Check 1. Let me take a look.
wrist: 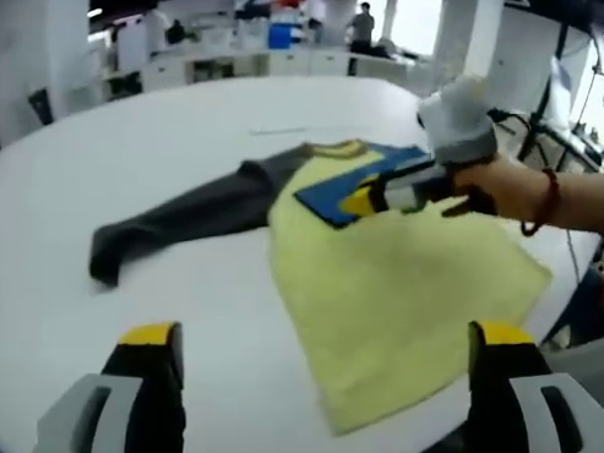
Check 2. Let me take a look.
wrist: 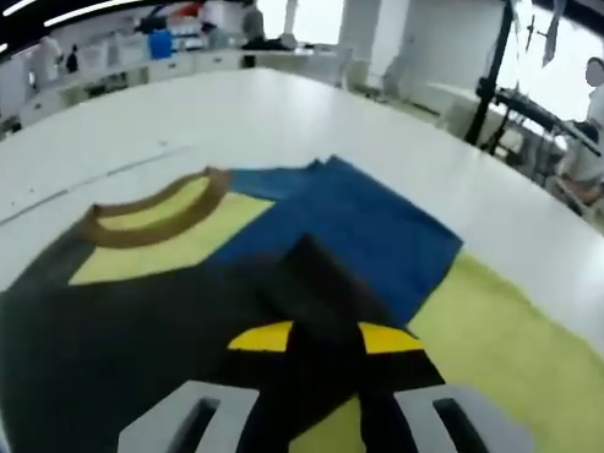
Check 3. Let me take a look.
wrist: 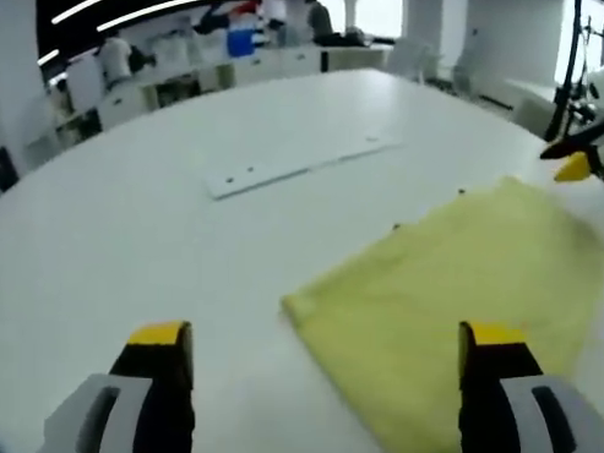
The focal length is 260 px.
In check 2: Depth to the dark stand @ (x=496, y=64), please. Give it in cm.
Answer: About 44.6 centimetres.
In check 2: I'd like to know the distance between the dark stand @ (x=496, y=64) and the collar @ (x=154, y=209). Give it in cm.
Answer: About 80.2 centimetres.
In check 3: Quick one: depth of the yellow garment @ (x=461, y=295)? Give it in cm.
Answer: About 17.6 centimetres.
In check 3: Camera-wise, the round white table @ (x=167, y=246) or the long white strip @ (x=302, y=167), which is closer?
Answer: The round white table.
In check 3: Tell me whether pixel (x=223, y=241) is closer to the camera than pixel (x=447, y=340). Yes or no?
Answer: No.
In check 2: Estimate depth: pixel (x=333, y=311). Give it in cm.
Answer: About 13.1 centimetres.
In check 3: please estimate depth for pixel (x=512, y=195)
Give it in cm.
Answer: About 26.2 centimetres.
